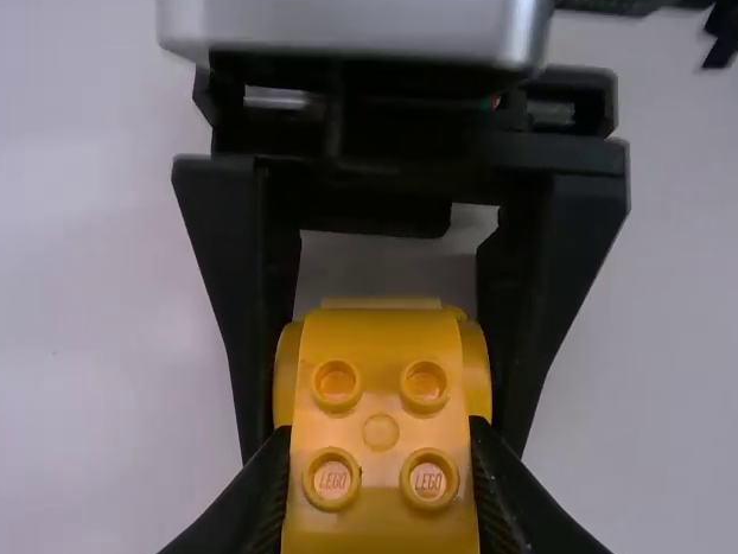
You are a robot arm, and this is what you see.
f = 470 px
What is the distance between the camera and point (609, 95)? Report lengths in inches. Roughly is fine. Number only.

4

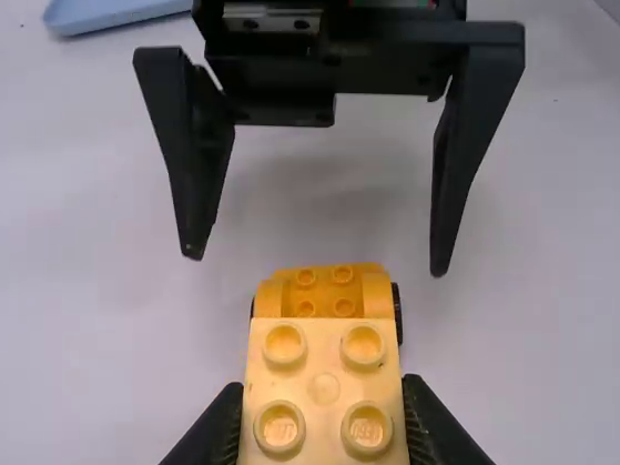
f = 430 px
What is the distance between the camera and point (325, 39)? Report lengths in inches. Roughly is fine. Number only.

6

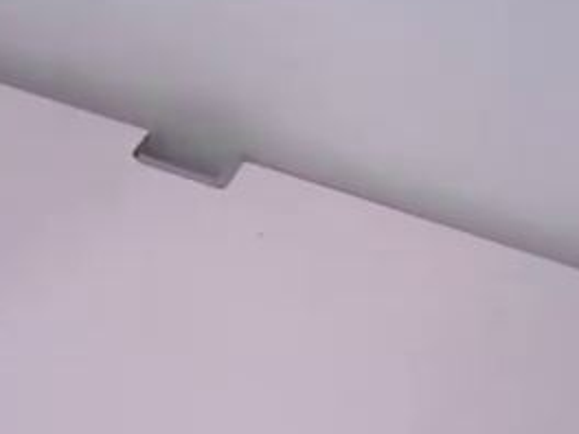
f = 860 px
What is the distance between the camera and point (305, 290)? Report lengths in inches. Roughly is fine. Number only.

19

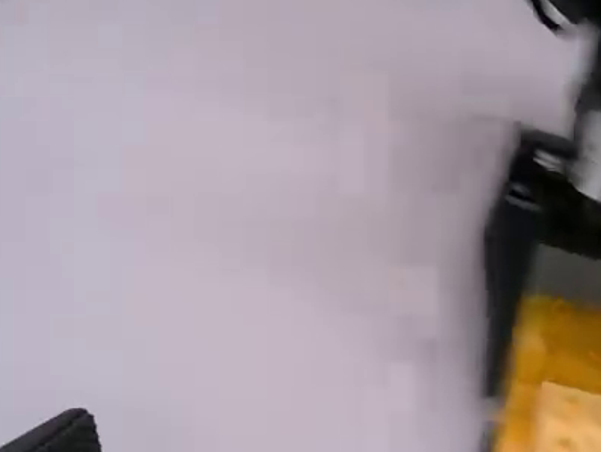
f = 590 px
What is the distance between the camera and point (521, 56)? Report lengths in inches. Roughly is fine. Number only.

14

